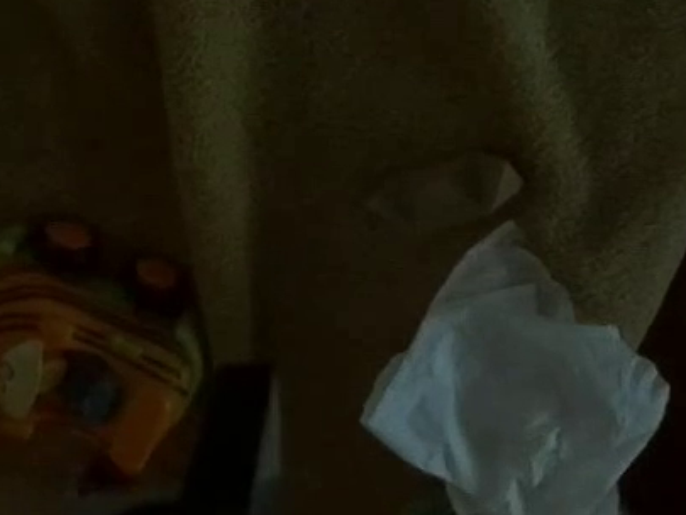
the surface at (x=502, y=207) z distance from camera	526 millimeters.
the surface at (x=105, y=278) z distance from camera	562 millimeters.
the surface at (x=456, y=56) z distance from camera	493 millimeters.
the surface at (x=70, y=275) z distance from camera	554 millimeters.
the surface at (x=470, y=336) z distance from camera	536 millimeters.
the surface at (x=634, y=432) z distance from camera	548 millimeters.
